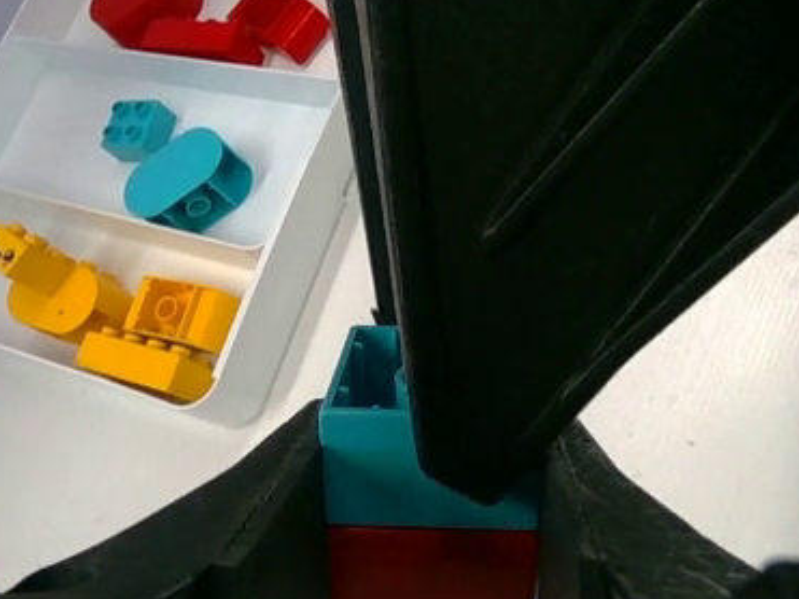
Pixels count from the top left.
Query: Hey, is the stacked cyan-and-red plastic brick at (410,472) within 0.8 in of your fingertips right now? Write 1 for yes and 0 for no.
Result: 0
